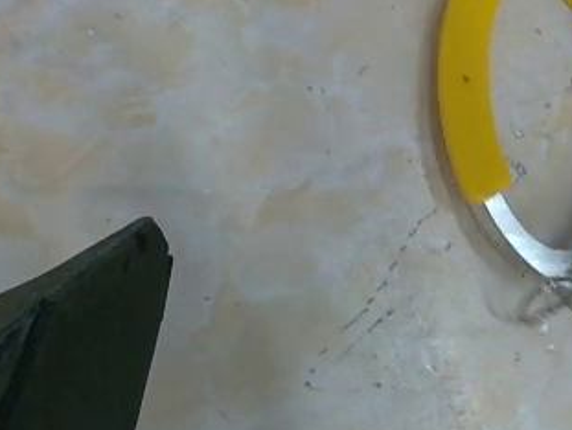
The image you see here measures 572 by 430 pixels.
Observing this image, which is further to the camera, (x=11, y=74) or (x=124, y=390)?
(x=11, y=74)

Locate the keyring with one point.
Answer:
[561,72]

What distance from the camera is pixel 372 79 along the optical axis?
0.753ft

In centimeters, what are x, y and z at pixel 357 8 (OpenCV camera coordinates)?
(2.4, -6.8, 23.2)

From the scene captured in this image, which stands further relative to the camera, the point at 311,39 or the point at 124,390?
the point at 311,39

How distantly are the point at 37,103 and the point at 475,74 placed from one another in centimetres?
13.4

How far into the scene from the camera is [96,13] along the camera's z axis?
0.212 metres

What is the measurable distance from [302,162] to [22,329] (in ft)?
0.437

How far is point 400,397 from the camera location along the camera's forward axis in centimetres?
21.8

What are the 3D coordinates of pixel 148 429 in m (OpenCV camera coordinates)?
(-0.036, 0.056, 0.202)

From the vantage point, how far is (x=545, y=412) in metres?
0.228

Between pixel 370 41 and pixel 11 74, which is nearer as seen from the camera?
pixel 11 74

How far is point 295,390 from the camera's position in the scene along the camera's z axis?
212 millimetres

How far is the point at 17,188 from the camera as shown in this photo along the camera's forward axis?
0.202 m

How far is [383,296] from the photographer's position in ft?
0.726

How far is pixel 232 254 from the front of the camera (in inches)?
8.36

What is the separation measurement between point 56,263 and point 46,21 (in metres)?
0.069

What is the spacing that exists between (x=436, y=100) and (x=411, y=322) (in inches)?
2.87
